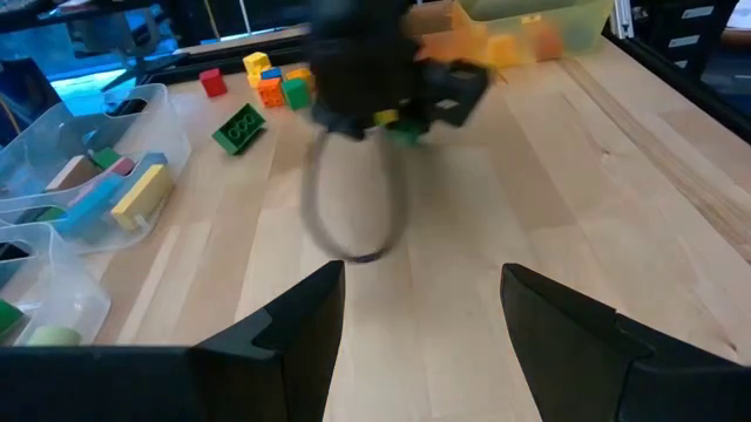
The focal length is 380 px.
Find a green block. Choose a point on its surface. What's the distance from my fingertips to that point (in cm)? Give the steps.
Where the fingertips would meet: pixel (414, 281), depth ≈ 11.0 cm
Green block: pixel (238, 130), depth ≈ 46.3 cm
Forward = object depth - fingertip depth = 46.3 - 11.0 = 35.3 cm
Right of the fingertips ≈ -18.1 cm
Down from the fingertips ≈ -12.2 cm
Straight-line distance = sqrt(forward^2 + right^2 + down^2) = sqrt(35.3^2 + (-18.1)^2 + (-12.2)^2) = 41.5 cm
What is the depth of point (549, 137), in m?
0.397
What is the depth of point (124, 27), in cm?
250.5
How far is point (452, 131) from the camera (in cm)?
43.1
